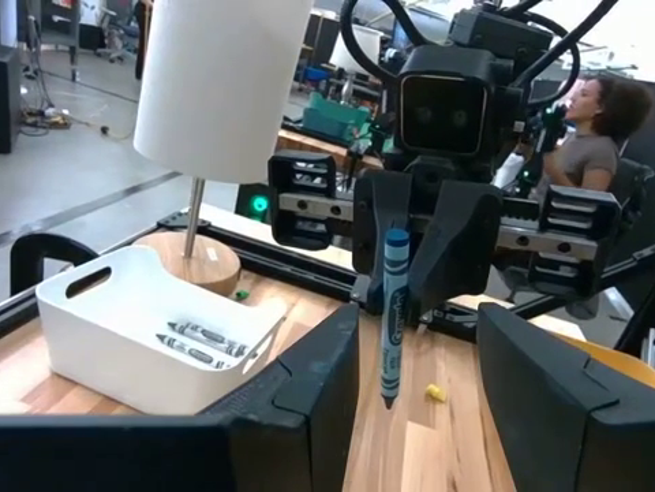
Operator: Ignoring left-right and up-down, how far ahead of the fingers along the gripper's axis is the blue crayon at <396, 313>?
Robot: Approximately 54 millimetres.
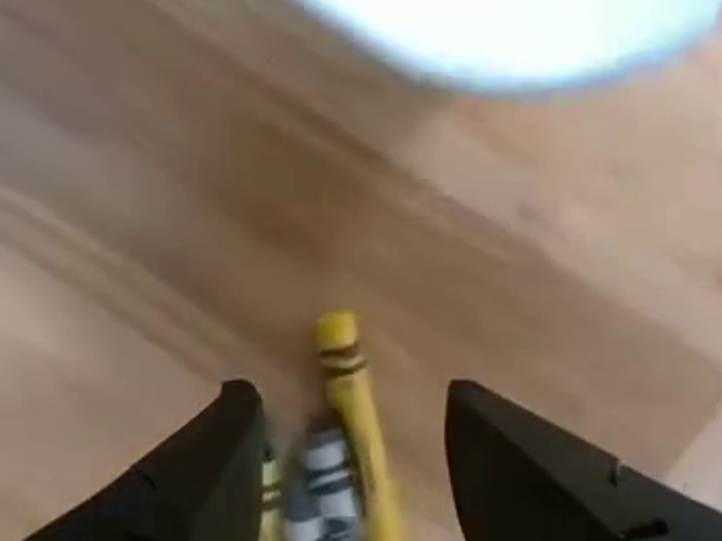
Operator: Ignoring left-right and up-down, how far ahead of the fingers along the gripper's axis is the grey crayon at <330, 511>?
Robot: Approximately 29 millimetres.
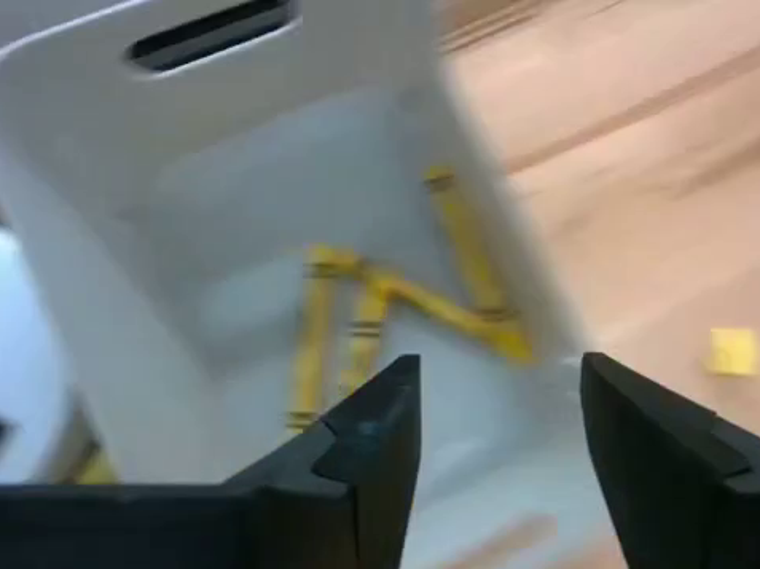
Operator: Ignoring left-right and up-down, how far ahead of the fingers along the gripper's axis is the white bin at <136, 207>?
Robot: Approximately 99 millimetres.
